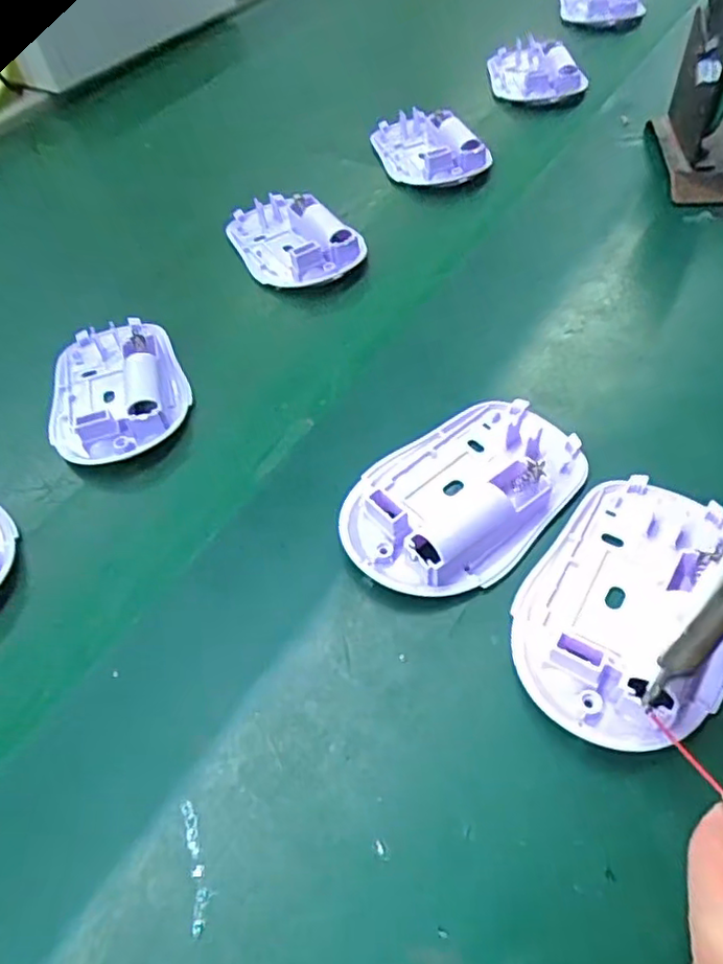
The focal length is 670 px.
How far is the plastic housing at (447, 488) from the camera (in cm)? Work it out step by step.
Endpoints: (374, 582), (541, 416)
True size ≈ 8.5 cm
Size in pixels = √((541 - 374)² + (582 - 416)²) = 235 px
Depth = focal length · true size / size in pixels = 670 · 8.5 / 235 = 24.2 cm
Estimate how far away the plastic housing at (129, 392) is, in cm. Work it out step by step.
Endpoints: (130, 317), (130, 459)
True size ≈ 6.4 cm
Size in pixels = 459 - 317 = 142 px
Depth = focal length · true size / size in pixels = 670 · 6.4 / 142 = 30.2 cm
